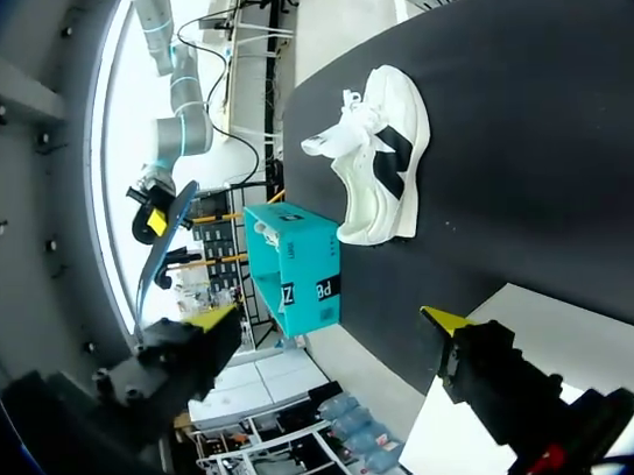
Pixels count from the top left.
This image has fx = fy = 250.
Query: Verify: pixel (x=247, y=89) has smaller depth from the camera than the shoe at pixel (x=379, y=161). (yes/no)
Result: no
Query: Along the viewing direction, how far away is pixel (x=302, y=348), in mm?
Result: approximately 3359 mm
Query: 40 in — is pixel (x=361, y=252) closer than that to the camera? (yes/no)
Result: yes
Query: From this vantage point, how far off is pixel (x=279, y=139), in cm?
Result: approximately 302.4 cm
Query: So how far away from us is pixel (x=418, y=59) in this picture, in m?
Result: approximately 0.287 m
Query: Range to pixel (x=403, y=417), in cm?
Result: approximately 158.9 cm
